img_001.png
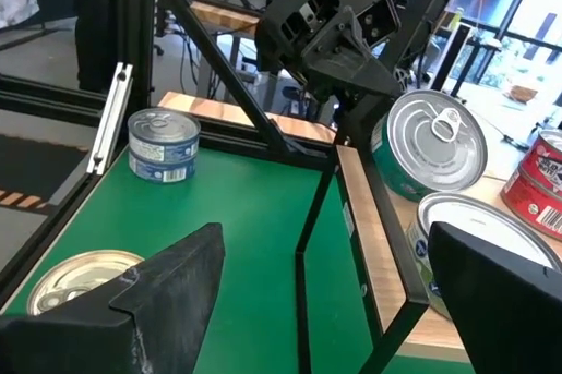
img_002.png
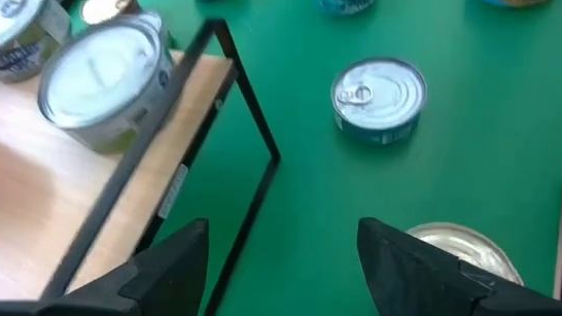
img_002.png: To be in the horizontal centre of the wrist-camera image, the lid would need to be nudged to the left.
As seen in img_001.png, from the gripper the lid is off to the left.
